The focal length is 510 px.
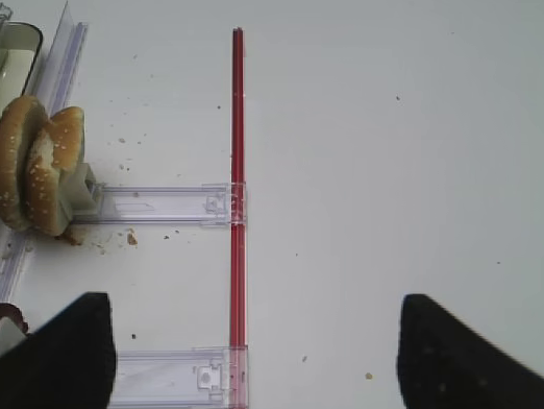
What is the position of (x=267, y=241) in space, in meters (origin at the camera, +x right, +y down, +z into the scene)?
(-0.004, 0.029, 0.393)

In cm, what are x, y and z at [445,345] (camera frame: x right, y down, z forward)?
(3.1, 2.6, 9.4)

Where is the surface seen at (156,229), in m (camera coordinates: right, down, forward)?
(-0.089, 0.019, 0.393)

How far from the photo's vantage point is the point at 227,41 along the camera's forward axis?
529 mm

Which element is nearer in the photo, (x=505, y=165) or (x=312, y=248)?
(x=312, y=248)

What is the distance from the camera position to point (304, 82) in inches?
19.62

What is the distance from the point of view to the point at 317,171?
43.5 cm

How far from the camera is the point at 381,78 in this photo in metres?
0.507

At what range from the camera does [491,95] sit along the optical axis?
50.1cm

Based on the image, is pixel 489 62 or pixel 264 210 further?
pixel 489 62

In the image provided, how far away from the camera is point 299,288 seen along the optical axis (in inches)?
14.63

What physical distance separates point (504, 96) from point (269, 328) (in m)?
0.331

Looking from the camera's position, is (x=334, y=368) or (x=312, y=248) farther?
(x=312, y=248)

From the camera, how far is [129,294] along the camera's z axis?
361mm

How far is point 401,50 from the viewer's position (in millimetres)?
534

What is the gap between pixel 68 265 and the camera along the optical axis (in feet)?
1.218

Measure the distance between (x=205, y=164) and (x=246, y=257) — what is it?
0.097m

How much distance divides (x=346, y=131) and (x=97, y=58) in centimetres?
25.7

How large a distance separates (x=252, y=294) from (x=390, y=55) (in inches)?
11.95

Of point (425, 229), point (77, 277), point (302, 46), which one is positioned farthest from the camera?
point (302, 46)

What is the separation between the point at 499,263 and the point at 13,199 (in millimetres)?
348

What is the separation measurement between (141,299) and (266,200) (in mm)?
125

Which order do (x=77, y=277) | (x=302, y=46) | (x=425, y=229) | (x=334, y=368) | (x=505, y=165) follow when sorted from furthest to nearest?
1. (x=302, y=46)
2. (x=505, y=165)
3. (x=425, y=229)
4. (x=77, y=277)
5. (x=334, y=368)
